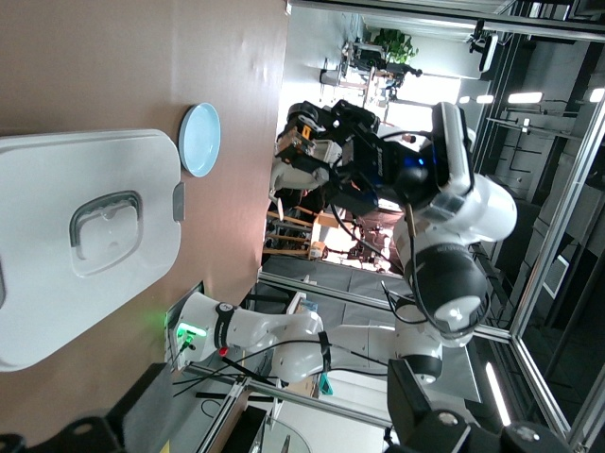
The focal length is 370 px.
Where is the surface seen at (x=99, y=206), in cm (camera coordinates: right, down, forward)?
(-24.3, -2.9, 43.0)

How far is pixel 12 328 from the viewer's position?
0.343 metres

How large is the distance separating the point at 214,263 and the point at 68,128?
0.691 metres

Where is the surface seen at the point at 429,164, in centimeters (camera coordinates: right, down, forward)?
(14.3, -7.6, 42.2)

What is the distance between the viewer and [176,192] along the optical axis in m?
0.590

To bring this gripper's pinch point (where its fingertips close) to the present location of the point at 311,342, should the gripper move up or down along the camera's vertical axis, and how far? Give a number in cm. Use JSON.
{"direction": "down", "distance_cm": 21.4}

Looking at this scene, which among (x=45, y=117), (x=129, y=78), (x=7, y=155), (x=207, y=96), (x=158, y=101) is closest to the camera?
(x=7, y=155)

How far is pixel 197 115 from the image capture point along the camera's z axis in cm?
88.6

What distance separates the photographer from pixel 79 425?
0.340 feet

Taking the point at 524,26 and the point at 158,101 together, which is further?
the point at 524,26

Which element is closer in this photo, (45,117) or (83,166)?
(83,166)

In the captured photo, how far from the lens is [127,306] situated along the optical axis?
2.552ft

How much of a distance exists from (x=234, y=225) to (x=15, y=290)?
964mm

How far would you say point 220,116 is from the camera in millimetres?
1020

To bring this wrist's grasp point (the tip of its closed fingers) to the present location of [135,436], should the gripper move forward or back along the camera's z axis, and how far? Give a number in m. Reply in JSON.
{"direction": "back", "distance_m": 0.047}

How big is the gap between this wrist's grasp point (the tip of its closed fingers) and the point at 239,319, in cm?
86.4

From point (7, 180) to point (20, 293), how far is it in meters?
0.109

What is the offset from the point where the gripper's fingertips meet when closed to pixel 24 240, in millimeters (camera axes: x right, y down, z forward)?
(-250, -53, 172)

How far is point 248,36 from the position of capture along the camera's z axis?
3.564 ft

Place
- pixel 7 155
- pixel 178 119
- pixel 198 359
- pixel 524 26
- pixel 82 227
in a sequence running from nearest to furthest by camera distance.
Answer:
pixel 7 155, pixel 82 227, pixel 178 119, pixel 198 359, pixel 524 26

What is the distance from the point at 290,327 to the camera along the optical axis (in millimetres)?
968

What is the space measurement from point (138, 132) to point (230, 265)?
89.6 centimetres

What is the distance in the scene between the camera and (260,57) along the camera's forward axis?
1.209 meters

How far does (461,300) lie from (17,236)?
0.518 meters

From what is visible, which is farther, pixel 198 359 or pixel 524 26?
pixel 524 26

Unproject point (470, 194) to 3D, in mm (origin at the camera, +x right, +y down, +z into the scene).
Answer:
(194, -42, 431)

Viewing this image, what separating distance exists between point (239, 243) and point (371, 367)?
0.734 metres
